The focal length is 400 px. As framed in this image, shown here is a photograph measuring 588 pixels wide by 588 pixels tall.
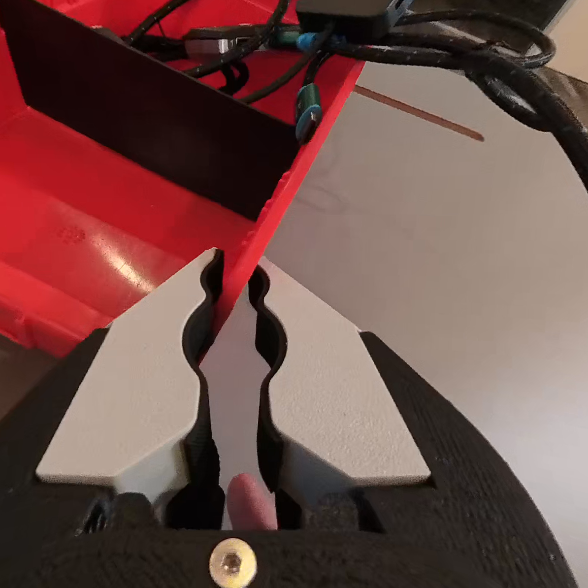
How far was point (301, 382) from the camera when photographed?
8.3 cm

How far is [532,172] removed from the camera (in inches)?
18.73

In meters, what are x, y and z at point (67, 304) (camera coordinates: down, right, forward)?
(0.003, -0.077, 0.123)

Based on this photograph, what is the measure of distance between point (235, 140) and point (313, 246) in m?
0.09

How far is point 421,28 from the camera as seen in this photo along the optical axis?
2.14m

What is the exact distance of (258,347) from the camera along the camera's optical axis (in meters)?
0.11

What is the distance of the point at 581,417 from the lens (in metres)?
0.28

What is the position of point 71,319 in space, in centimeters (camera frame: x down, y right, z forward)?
(0.8, -7.4, 12.1)

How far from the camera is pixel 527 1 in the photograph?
330.4 cm

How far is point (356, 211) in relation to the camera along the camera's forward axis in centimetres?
32.4

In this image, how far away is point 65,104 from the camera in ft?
0.77

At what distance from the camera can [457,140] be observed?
463 mm

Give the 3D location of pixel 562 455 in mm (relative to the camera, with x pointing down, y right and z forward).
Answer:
(91, 148, 253)

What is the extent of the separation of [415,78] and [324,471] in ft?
1.88
